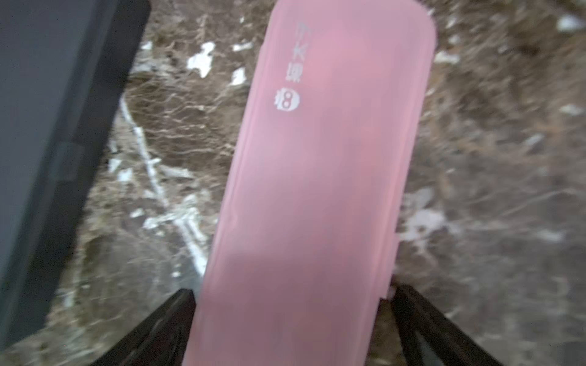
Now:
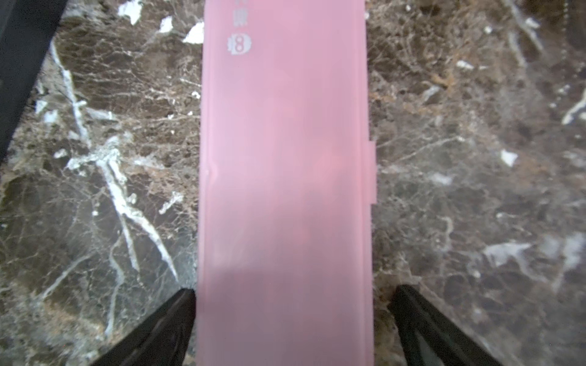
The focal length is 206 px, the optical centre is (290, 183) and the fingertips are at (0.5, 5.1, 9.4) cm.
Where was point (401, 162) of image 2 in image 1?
[503, 217]
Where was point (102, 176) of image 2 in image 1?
[181, 236]
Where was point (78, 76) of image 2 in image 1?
[151, 133]
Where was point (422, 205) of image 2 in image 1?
[530, 264]
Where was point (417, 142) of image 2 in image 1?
[520, 196]
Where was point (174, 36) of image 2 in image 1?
[248, 89]
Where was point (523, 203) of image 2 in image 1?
out of view
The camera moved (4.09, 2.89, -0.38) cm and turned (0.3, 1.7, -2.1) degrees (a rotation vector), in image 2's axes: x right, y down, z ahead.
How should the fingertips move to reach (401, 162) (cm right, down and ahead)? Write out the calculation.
Match in image 1: (503, 217)
Lens distortion: small
Corrected for the turn = (503, 217) rotated by (-0.3, -1.7, 2.1) degrees = (490, 225)
Parallax in x = 490 - 401 = 89 px
Pixels from centre = 490 - 290 = 200 px
Depth = (focal length * move right - pixels from centre * move ahead) / parallax = (206 * 4.09 - 200 * (-0.38)) / 89 = (842.54 - (-76)) / 89 = 918.54 / 89 = 10.3 cm
Right of the camera = (x - centre x) * depth / focal length = (401 - 290) * 10.3 / 206 = 5.6 cm
Down from the camera = (y - centre y) * depth / focal length = (162 - 183) * 10.3 / 206 = -1.1 cm
Offset = (right, down, depth) - fingertips = (5.6, -1.1, 10.3) - (0.5, 5.1, 9.4) = (5.1, -6.2, 0.9) cm
If I closed now, would that point be between the fingertips? no
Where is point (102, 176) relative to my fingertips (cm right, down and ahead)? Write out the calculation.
Match in image 1: (181, 236)
Lens distortion: small
Corrected for the turn = (181, 236) rotated by (-0.3, -1.7, 2.1) degrees = (171, 234)
Parallax in x = 171 - 102 = 69 px
Pixels from centre = 171 - 290 = -119 px
Depth = (focal length * move right - pixels from centre * move ahead) / parallax = (206 * 4.09 - (-119) * (-0.38)) / 69 = (842.54 - 45.22) / 69 = 797.32 / 69 = 11.6 cm
Right of the camera = (x - centre x) * depth / focal length = (102 - 290) * 11.6 / 206 = -10.6 cm
Down from the camera = (y - centre y) * depth / focal length = (176 - 183) * 11.6 / 206 = -0.4 cm
Offset = (right, down, depth) - fingertips = (-10.6, -0.4, 11.6) - (0.5, 5.1, 9.4) = (-11.1, -5.5, 2.2) cm
If I closed now, would that point be between the fingertips? no
